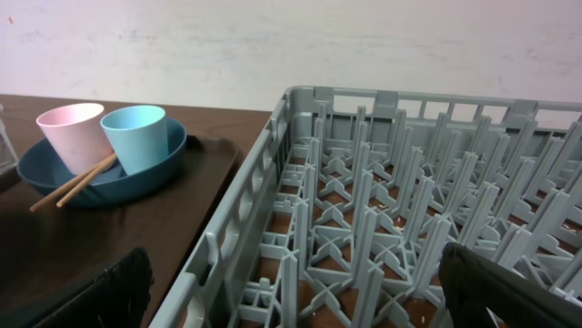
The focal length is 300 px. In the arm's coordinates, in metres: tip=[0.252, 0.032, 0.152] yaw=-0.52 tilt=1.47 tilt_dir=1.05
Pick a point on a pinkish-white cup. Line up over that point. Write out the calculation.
Pinkish-white cup: pixel (69, 124)
Going straight down, the gripper lands: below the image
Error right in the image ≈ -0.268 m
Error up in the image ≈ 0.265 m
Image right, in the arm's axes = (cos(yaw), sin(yaw)) = (cos(-0.52), sin(-0.52)) = (0.868, -0.497)
Image up, in the arm's axes = (-sin(yaw), cos(yaw)) = (0.497, 0.868)
Move = error right × image right + error up × image up = -0.268 × (0.868, -0.497) + 0.265 × (0.497, 0.868) = (-0.101, 0.363) m
Target = tip + move = (0.252, 0.032) + (-0.101, 0.363) = (0.151, 0.395) m
Distance to move = √((-0.101)² + 0.363²) = 0.377 m
Lined up before the move (within 0.02 m)? 0.377 ≥ 0.02, so no
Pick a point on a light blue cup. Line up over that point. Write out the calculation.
Light blue cup: pixel (142, 117)
Going straight down, the gripper lands: below the image
Error right in the image ≈ -0.202 m
Error up in the image ≈ 0.312 m
Image right, in the arm's axes = (cos(yaw), sin(yaw)) = (cos(-0.52), sin(-0.52)) = (0.868, -0.497)
Image up, in the arm's axes = (-sin(yaw), cos(yaw)) = (0.497, 0.868)
Move = error right × image right + error up × image up = -0.202 × (0.868, -0.497) + 0.312 × (0.497, 0.868) = (-0.020, 0.371) m
Target = tip + move = (0.252, 0.032) + (-0.020, 0.371) = (0.232, 0.403) m
Distance to move = √((-0.020)² + 0.371²) = 0.372 m
Lined up before the move (within 0.02 m)? 0.372 ≥ 0.02, so no
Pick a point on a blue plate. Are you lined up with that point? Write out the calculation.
Blue plate: pixel (115, 187)
Going straight down, the gripper lands: below the image
Error right in the image ≈ -0.199 m
Error up in the image ≈ 0.208 m
Image right, in the arm's axes = (cos(yaw), sin(yaw)) = (cos(-0.52), sin(-0.52)) = (0.868, -0.497)
Image up, in the arm's axes = (-sin(yaw), cos(yaw)) = (0.497, 0.868)
Move = error right × image right + error up × image up = -0.199 × (0.868, -0.497) + 0.208 × (0.497, 0.868) = (-0.069, 0.279) m
Target = tip + move = (0.252, 0.032) + (-0.069, 0.279) = (0.183, 0.311) m
Distance to move = √((-0.069)² + 0.279²) = 0.287 m
Lined up (within 0.02 m)? 0.287 ≥ 0.02, so no
